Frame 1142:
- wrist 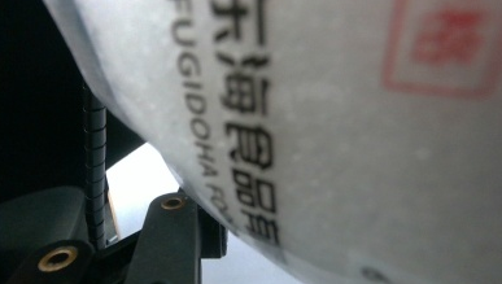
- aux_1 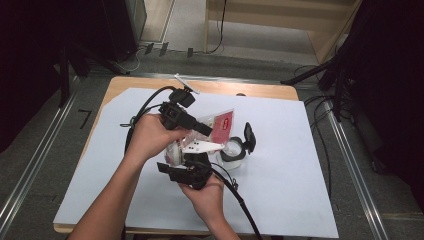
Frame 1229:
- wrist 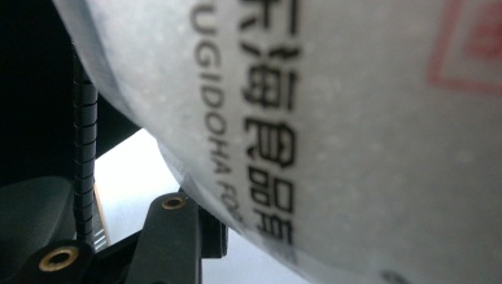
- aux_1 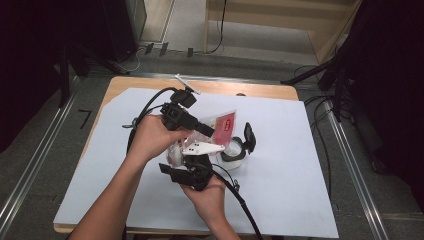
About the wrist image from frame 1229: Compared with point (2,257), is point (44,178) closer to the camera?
No
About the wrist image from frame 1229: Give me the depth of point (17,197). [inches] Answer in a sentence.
The depth is 8.0 in.
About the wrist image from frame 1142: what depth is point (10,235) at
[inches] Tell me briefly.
7.3 in or so.
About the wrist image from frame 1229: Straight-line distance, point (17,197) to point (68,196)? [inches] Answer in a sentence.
It's about 1.6 in.
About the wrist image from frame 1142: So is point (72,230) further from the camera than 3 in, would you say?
Yes
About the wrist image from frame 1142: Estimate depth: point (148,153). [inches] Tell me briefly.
About 14.3 in.
